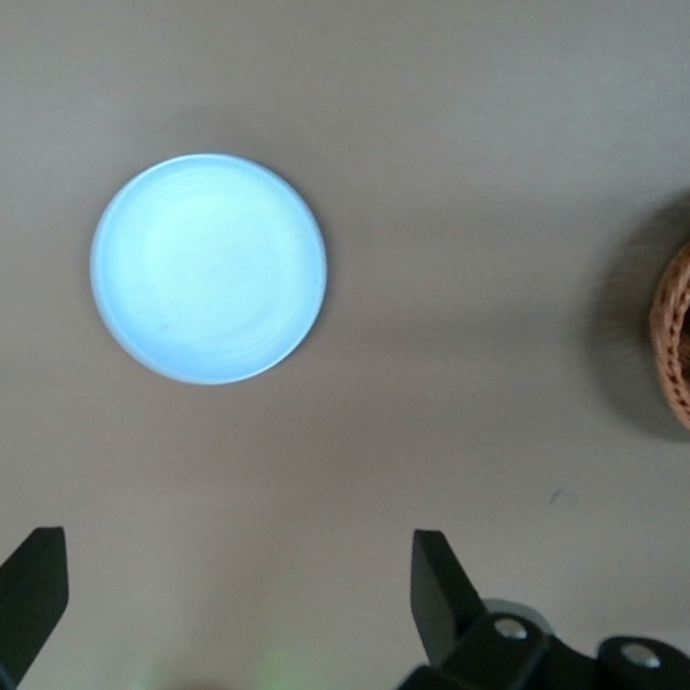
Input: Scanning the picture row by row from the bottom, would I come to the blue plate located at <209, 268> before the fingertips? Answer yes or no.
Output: No
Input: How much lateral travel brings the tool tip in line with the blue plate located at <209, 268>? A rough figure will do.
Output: 5 cm to the left
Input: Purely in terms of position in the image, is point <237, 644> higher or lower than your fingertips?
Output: Lower
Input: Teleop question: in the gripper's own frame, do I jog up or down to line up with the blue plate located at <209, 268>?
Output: Up
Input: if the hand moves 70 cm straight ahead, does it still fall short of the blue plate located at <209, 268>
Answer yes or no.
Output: No
